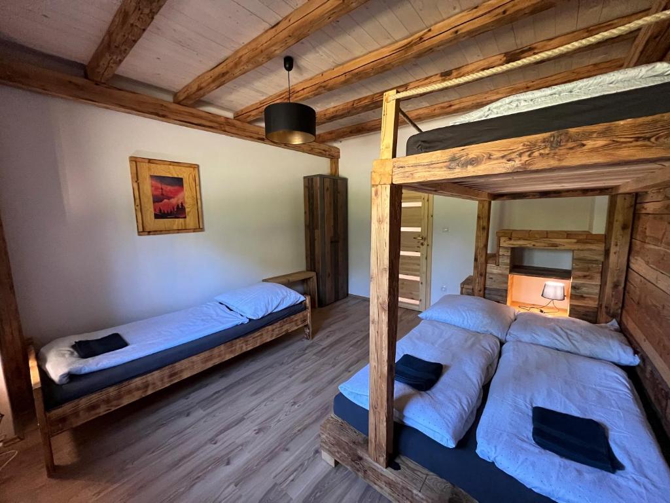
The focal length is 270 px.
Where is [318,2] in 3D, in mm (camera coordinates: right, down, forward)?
(-97, -1443, 1560)

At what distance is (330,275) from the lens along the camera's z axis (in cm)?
445

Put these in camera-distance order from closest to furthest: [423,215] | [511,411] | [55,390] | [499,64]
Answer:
1. [511,411]
2. [55,390]
3. [499,64]
4. [423,215]

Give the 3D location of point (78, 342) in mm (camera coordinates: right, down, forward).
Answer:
(-1946, 689, 2045)

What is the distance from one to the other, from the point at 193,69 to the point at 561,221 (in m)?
4.01

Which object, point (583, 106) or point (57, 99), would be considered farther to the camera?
point (57, 99)

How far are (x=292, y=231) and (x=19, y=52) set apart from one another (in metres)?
3.02

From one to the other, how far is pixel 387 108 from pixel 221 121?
2.62 meters

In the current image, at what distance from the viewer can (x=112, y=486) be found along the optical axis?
1.52 meters

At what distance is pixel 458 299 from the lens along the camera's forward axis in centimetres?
269

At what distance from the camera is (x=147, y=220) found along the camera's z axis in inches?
107

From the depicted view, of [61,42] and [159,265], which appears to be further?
[159,265]

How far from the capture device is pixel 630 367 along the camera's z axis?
1.86 meters

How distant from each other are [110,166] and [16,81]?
725mm

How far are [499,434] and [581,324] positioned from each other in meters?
1.51

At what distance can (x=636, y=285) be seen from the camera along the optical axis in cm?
194

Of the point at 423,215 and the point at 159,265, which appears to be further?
the point at 423,215

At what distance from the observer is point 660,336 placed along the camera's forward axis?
1524 mm

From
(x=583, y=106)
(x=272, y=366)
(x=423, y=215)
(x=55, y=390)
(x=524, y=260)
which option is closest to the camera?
(x=583, y=106)

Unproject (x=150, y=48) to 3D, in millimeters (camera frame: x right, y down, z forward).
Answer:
(-1391, -1529, 2025)

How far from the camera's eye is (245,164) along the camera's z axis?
11.4 feet

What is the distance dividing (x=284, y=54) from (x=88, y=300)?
2.71 m

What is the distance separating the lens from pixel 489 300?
2732 mm
